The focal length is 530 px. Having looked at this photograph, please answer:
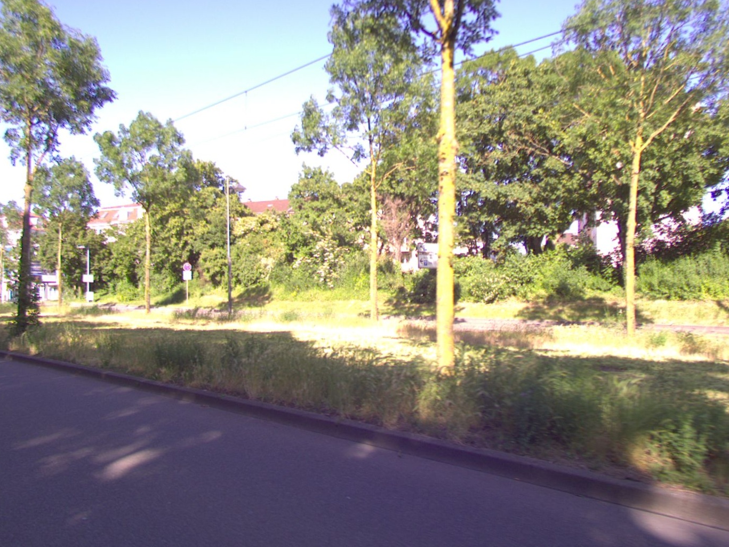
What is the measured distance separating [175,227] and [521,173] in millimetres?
28857

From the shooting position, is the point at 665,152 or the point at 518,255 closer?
the point at 665,152

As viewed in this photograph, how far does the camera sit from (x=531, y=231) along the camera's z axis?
28.2m

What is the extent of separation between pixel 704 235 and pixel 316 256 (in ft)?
73.1

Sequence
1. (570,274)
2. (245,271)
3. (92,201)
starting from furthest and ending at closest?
(245,271) > (92,201) > (570,274)

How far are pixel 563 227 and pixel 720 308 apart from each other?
930 centimetres

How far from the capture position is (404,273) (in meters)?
34.8

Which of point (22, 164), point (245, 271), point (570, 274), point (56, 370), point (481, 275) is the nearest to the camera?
point (56, 370)

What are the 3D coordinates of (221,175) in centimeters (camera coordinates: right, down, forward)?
(-1367, -903, 5027)

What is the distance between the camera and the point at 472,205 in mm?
32576

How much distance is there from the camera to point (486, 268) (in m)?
28.5

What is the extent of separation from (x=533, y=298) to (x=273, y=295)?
64.0 ft

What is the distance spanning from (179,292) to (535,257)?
102ft

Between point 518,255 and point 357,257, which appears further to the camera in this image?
point 357,257

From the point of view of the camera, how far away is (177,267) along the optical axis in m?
47.4

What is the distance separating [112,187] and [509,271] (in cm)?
2049

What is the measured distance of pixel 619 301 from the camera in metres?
23.5

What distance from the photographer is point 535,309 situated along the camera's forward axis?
25.0 metres

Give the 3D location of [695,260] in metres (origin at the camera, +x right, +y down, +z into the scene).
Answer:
(13.77, -0.51, 22.63)

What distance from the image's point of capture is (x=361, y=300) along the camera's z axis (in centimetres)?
3256

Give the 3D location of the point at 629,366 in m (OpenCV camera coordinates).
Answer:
(4.53, 1.55, 9.23)

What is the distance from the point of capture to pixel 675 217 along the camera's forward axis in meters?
22.3

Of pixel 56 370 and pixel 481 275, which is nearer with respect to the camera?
pixel 56 370
